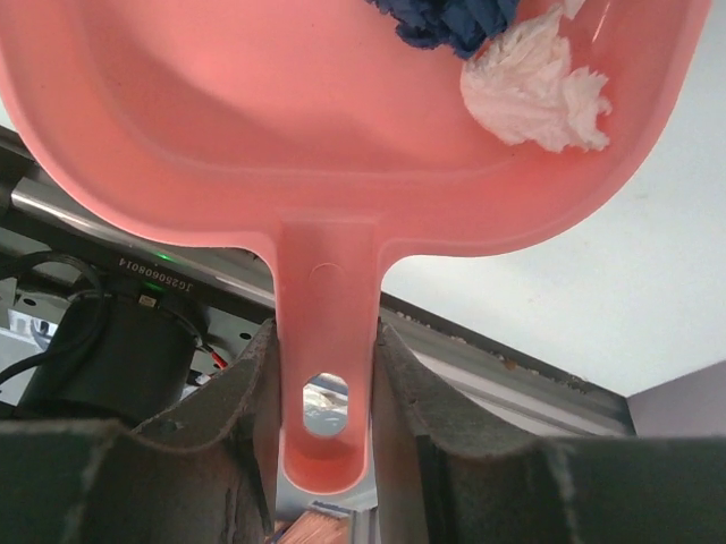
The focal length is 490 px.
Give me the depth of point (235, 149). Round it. around 13 centimeters
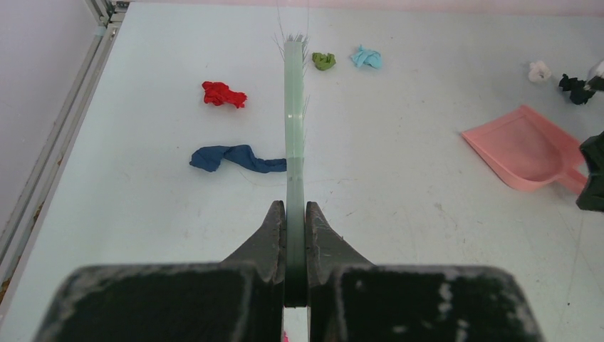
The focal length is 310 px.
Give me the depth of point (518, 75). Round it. around 55 centimeters
